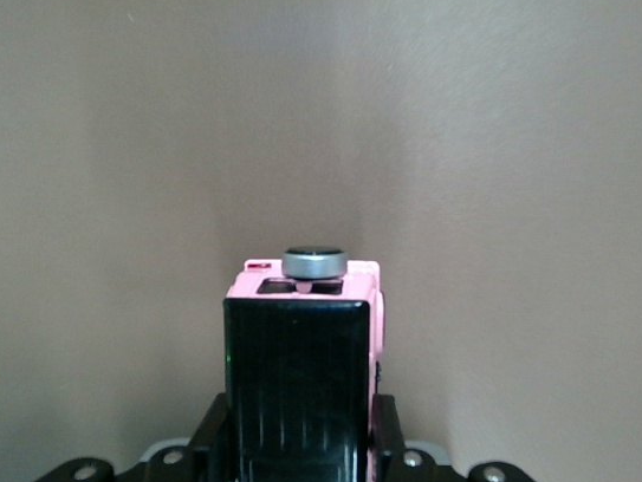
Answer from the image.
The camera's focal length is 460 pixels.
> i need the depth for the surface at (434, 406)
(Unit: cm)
22 centimeters or so.
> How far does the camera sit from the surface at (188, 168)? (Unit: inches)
Close to 9 inches.
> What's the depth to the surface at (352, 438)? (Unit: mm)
Estimated at 136 millimeters.
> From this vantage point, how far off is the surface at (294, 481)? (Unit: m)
Depth: 0.14 meters.
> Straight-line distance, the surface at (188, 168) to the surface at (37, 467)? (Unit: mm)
It comes to 179 millimeters.
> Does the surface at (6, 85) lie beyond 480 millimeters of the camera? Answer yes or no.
no
